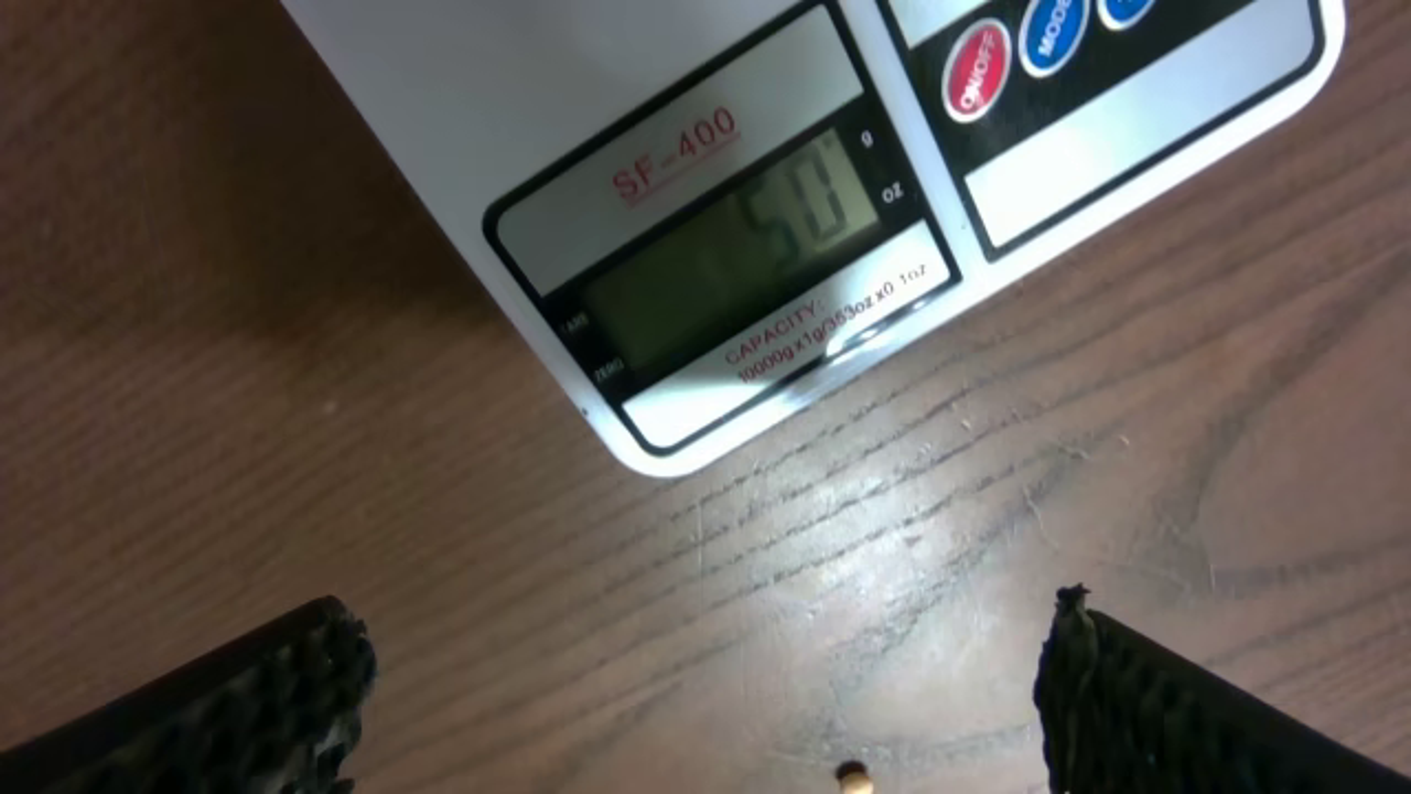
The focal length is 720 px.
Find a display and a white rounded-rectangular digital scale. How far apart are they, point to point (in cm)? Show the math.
Display: pixel (757, 241), depth: about 12.6 cm
White rounded-rectangular digital scale: pixel (737, 184), depth: about 12.2 cm
Difference across the image: about 1.0 cm
Depth difference = 12.6 - 12.2 = 0.4 cm
Total distance = sqrt(difference across the image^2 + depth difference^2) = sqrt(1.0^2 + 0.4^2) = 1.1 cm
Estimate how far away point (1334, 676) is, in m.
0.185
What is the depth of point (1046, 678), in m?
0.101
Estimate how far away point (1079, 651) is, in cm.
9.1
